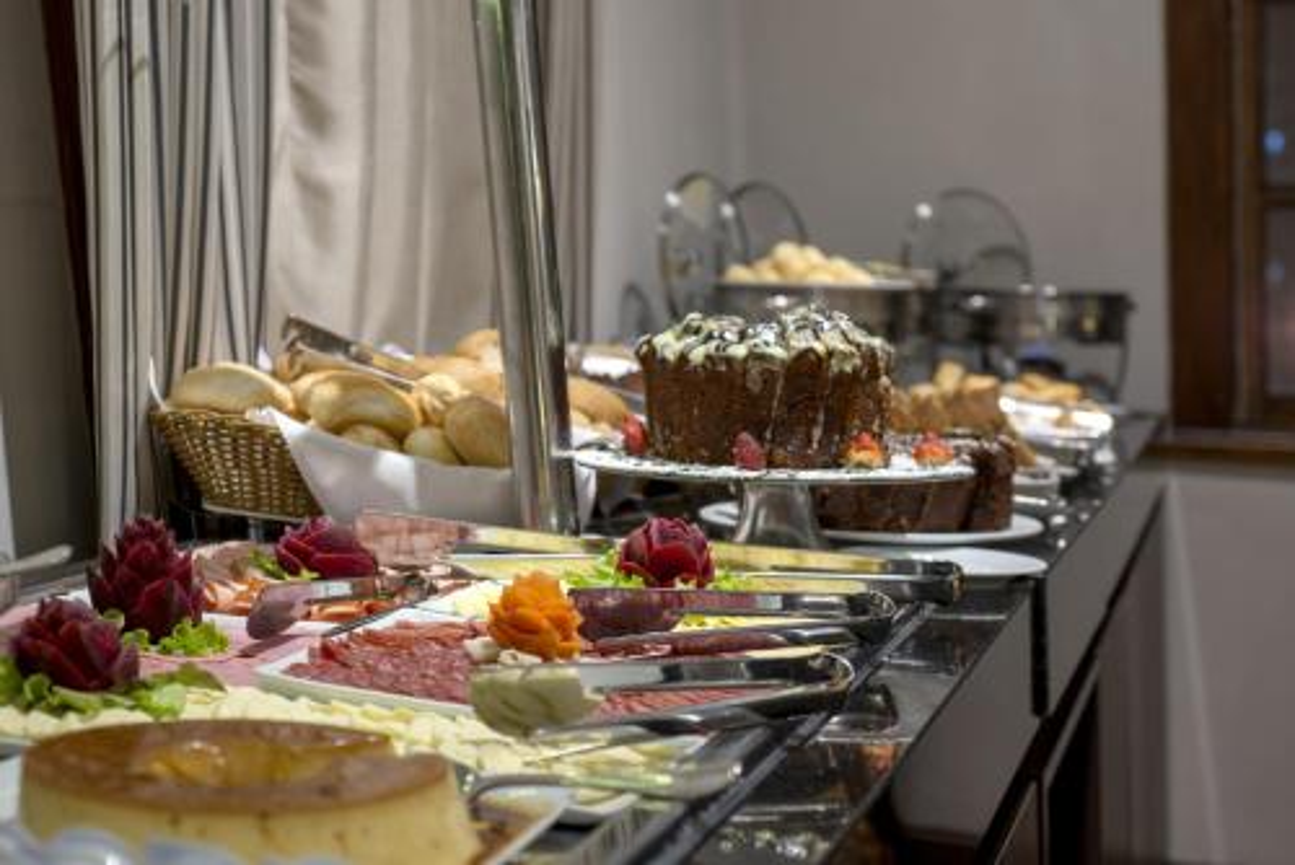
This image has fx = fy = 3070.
How long is the glass cake stand?
approximately 0.29 m
Please, the length of the white serving platter at pixel (900, 537)?
approximately 0.27 m
